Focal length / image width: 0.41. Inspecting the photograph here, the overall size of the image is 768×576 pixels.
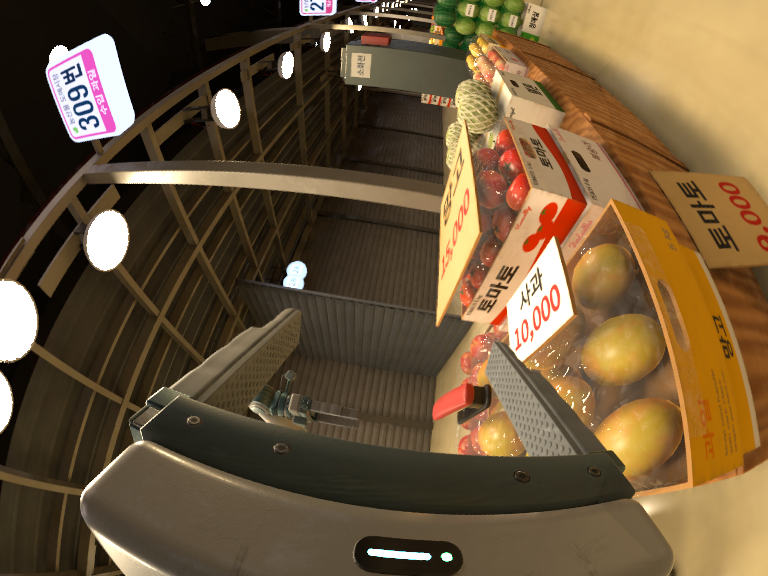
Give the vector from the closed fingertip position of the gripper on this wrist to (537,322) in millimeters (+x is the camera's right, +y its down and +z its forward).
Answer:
(161, 1, 113)

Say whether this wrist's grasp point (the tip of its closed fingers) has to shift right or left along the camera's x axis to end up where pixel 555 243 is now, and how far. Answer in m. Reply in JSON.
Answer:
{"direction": "right", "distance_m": 0.175}

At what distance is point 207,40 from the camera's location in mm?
7281

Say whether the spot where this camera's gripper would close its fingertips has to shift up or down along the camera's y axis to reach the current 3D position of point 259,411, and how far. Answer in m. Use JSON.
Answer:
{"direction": "down", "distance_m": 0.291}

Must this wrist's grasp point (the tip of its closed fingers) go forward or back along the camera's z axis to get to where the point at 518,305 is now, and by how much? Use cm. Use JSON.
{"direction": "forward", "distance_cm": 17.4}

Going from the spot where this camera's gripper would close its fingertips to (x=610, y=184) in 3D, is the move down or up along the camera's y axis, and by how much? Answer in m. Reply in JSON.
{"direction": "up", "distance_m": 0.239}

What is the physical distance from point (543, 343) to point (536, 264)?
0.321ft

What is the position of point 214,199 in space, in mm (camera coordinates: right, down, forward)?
(-1656, -865, 2699)

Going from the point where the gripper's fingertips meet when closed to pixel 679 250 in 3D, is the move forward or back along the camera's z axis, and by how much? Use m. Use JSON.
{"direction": "forward", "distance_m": 0.065}

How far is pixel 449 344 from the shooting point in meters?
3.49

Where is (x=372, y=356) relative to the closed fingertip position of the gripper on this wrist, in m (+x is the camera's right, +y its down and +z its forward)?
(-0.158, 0.856, 3.842)

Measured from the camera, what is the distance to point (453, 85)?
217.2 centimetres

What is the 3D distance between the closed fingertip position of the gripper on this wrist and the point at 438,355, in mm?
3698

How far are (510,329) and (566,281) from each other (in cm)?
13.6

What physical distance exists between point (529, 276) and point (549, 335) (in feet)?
0.31

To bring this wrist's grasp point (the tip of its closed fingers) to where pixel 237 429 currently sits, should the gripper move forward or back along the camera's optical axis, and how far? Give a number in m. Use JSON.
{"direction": "back", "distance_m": 0.139}

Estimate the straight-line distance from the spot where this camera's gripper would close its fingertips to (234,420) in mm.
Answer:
143

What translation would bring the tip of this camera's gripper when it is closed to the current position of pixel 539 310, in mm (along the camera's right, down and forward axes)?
(163, -12, 113)

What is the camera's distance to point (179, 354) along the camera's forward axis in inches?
98.43

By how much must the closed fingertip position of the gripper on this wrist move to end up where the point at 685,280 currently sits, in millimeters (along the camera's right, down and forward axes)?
(331, -45, 35)
